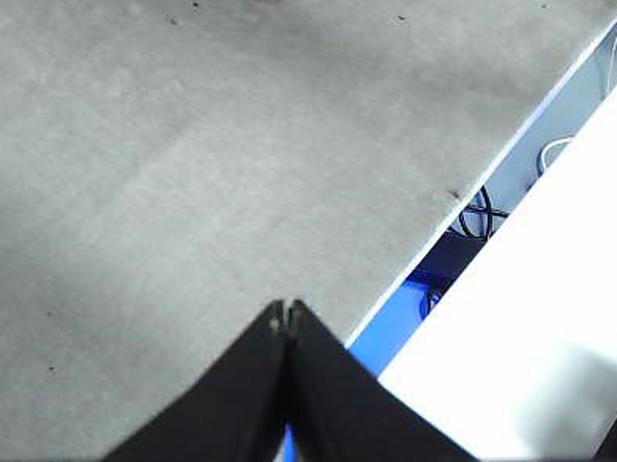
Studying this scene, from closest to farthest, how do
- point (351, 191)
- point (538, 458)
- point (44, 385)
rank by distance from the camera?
point (44, 385) < point (538, 458) < point (351, 191)

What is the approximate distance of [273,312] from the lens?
0.413 feet

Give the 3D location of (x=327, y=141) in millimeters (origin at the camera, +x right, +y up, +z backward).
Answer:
(13, 64, -504)

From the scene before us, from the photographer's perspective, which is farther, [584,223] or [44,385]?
[584,223]

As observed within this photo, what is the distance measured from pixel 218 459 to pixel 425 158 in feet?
1.458

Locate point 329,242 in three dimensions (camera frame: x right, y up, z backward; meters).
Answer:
(0.013, -0.007, -0.473)

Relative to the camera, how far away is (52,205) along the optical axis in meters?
0.456

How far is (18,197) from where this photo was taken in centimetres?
45.5

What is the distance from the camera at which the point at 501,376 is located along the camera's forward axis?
0.464 m

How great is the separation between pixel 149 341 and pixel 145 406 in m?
0.037

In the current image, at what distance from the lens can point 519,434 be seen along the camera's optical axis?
452mm

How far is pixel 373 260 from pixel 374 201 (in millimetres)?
44

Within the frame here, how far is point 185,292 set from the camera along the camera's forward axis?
1.464ft

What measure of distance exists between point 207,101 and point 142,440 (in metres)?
0.439

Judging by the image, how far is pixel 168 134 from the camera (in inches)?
19.27

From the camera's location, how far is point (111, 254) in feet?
1.472

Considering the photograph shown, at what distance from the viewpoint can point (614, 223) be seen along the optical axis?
518mm

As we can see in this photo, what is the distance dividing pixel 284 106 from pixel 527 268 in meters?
0.202

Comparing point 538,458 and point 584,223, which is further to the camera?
point 584,223

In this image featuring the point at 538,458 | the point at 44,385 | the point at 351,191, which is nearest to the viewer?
the point at 44,385

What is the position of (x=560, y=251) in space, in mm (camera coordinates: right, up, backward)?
(174, -14, -504)

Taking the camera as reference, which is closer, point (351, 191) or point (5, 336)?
point (5, 336)

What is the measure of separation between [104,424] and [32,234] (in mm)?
128
